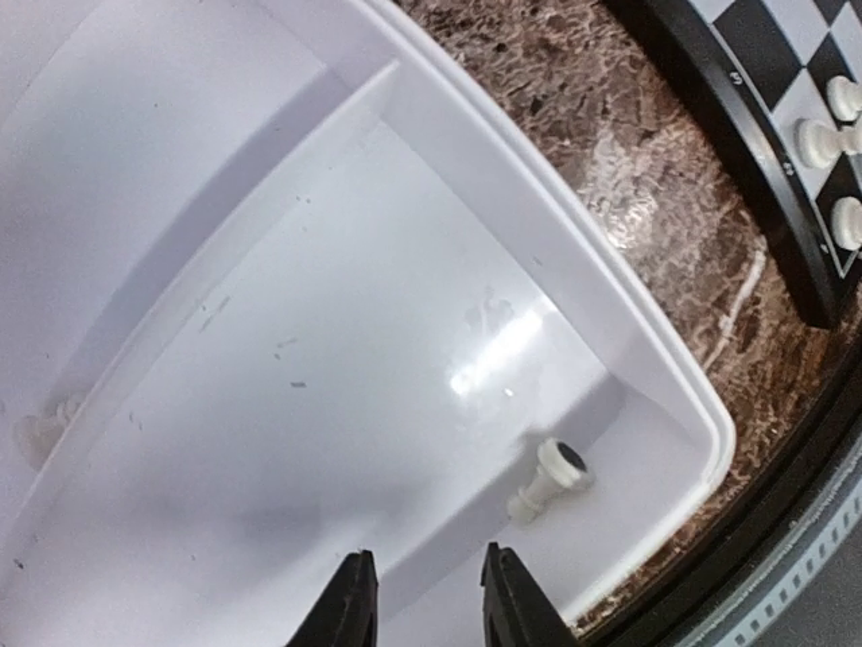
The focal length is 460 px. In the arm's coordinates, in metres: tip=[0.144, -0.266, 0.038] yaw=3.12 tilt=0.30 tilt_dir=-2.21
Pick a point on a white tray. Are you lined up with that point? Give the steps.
White tray: at (357, 297)
Going straight down, the gripper lands at: (413, 516)
Offset right in the image ≈ -0.012 m
Offset up in the image ≈ 0.058 m
Image right, in the arm's axes = (cos(yaw), sin(yaw)) = (cos(3.12), sin(3.12)) = (-1.000, 0.022)
Image up, in the arm's axes = (-sin(yaw), cos(yaw)) = (-0.022, -1.000)
Move = offset right × image right + offset up × image up = -0.012 × (-1.000, 0.022) + 0.058 × (-0.022, -1.000) = (0.011, -0.058) m
New position = tip + move = (0.144, -0.266) + (0.011, -0.058) = (0.155, -0.324) m
Length of the move = √(0.011² + (-0.058)²) = 0.059 m
Lined up (within 0.02 m)? 0.059 ≥ 0.02, so no
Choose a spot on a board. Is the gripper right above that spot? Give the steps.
Board: at (749, 64)
Going straight down, the gripper lands at: (413, 516)
Offset right in the image ≈ 0.096 m
Offset up in the image ≈ 0.124 m
Image right, in the arm's axes = (cos(yaw), sin(yaw)) = (cos(3.12), sin(3.12)) = (-1.000, 0.022)
Image up, in the arm's axes = (-sin(yaw), cos(yaw)) = (-0.022, -1.000)
Move = offset right × image right + offset up × image up = 0.096 × (-1.000, 0.022) + 0.124 × (-0.022, -1.000) = (-0.099, -0.122) m
New position = tip + move = (0.144, -0.266) + (-0.099, -0.122) = (0.045, -0.388) m
Length of the move = √((-0.099)² + (-0.122)²) = 0.157 m
Lined up (within 0.02 m)? 0.157 ≥ 0.02, so no
